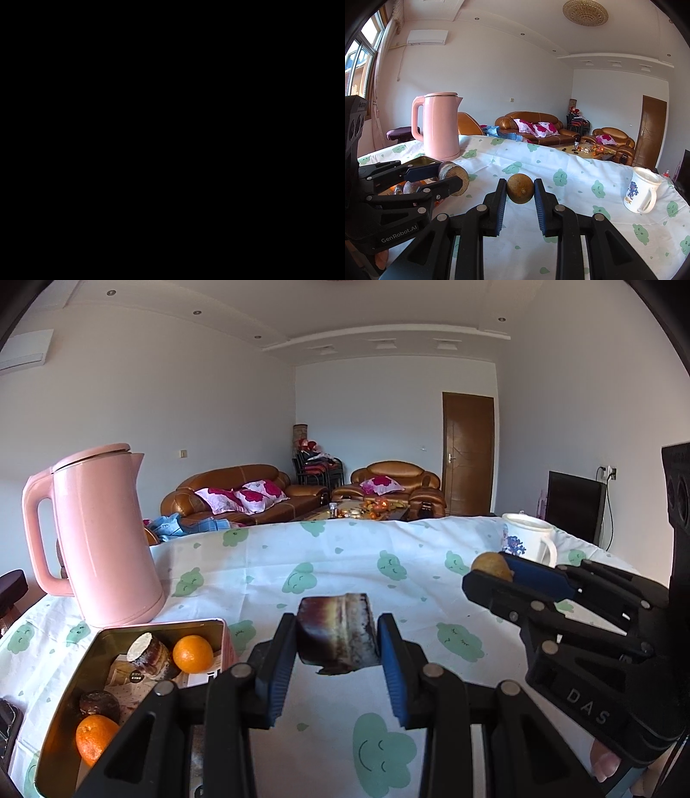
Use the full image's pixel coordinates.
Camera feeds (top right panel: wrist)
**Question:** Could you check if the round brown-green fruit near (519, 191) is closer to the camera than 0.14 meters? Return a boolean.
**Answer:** True

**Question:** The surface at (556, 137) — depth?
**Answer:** I'd say 2.930 meters.

